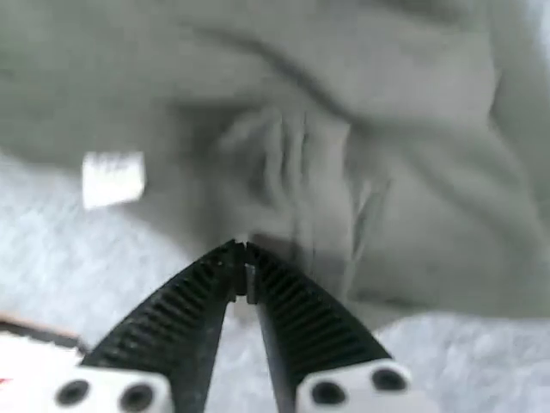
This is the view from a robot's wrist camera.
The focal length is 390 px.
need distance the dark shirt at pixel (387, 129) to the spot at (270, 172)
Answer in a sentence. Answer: I'd say 43 millimetres.
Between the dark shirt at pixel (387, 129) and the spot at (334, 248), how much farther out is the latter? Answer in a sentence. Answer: The gap is 27 millimetres.
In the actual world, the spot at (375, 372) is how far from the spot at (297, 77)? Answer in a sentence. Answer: They're about 88 millimetres apart.
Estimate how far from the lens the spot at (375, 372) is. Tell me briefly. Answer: Somewhere near 79 millimetres.
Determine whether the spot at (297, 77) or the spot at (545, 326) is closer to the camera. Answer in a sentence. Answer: It's the spot at (297, 77).
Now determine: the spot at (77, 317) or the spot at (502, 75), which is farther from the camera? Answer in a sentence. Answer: I'd go with the spot at (77, 317).
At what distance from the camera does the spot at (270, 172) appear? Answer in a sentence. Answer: It's 144 millimetres away.
